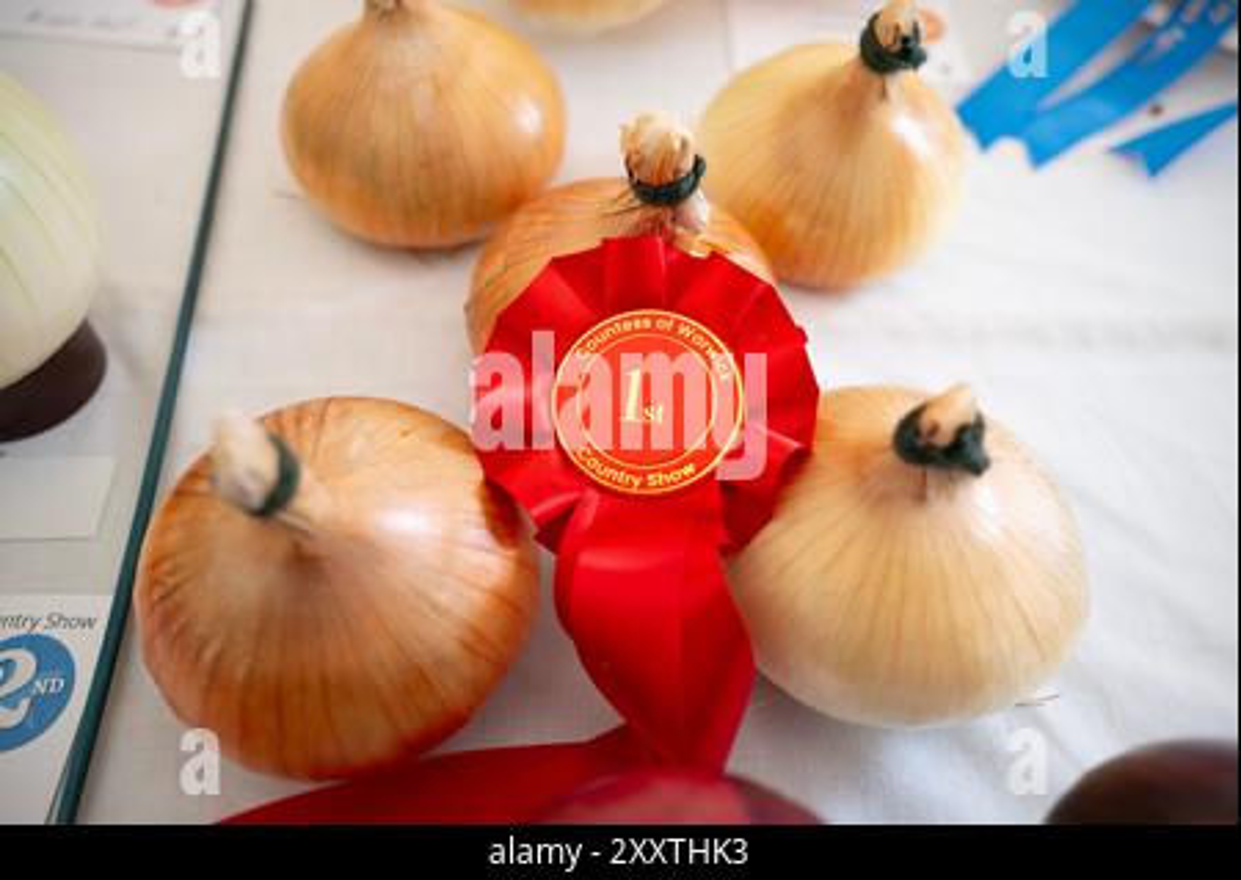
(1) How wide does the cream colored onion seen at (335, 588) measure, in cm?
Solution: The cream colored onion seen at (335, 588): about 9.2 cm.
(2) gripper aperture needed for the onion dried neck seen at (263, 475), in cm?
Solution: 1.6 cm wide.
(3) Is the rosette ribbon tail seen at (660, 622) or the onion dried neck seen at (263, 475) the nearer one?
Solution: Closer: the onion dried neck
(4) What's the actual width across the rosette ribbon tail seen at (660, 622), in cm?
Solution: Looks like 4.1 cm.
